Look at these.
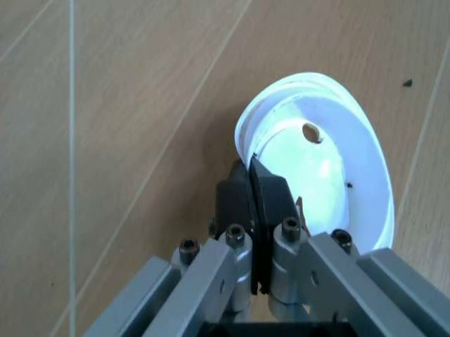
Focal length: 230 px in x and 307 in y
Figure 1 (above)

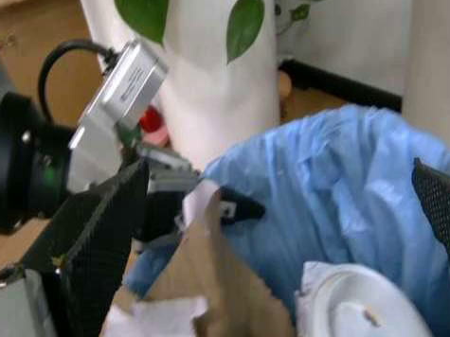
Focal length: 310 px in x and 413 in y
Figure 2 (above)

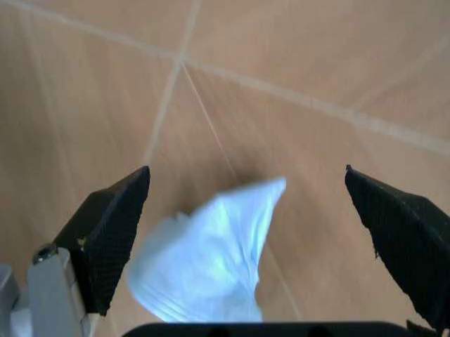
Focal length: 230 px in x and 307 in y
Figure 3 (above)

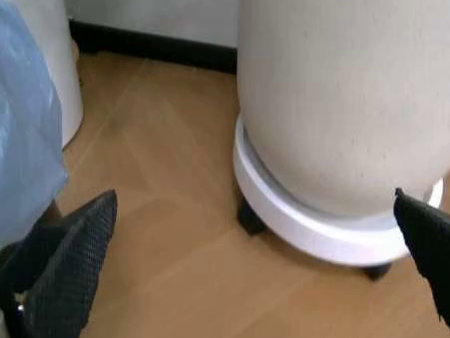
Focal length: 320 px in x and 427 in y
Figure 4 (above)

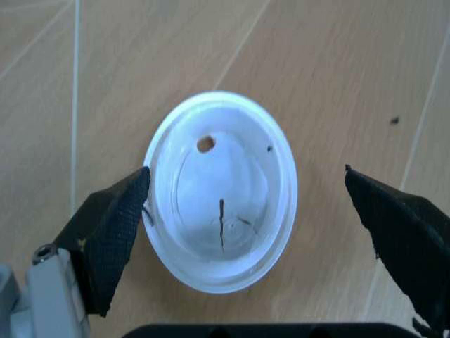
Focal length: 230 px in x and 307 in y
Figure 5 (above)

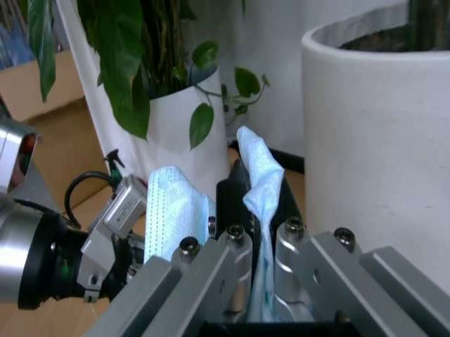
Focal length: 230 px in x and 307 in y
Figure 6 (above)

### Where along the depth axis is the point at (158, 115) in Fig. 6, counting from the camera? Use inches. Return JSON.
{"result_in": 27.1}

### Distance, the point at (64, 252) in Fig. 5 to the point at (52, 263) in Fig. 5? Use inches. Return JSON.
{"result_in": 0.2}

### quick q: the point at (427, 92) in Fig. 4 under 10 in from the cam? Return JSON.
{"result": false}

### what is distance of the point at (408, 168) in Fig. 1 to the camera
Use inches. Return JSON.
{"result_in": 5.6}

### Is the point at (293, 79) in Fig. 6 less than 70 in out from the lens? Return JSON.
{"result": true}

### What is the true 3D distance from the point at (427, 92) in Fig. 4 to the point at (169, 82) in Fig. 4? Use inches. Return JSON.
{"result_in": 27.5}

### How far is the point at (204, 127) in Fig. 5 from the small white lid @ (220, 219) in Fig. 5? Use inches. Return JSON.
{"result_in": 1.9}

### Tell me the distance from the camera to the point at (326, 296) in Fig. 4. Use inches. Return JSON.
{"result_in": 21.6}

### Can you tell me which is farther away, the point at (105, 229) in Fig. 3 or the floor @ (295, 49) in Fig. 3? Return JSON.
{"result": "floor @ (295, 49) in Fig. 3"}

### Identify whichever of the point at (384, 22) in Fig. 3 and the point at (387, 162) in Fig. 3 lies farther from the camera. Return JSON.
{"result": "point at (384, 22) in Fig. 3"}

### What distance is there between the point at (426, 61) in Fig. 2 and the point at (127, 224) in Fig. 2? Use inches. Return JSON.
{"result_in": 13.2}

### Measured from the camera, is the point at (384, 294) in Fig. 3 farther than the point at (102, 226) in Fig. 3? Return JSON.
{"result": true}

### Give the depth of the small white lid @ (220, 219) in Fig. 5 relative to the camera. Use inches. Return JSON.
{"result_in": 5.8}

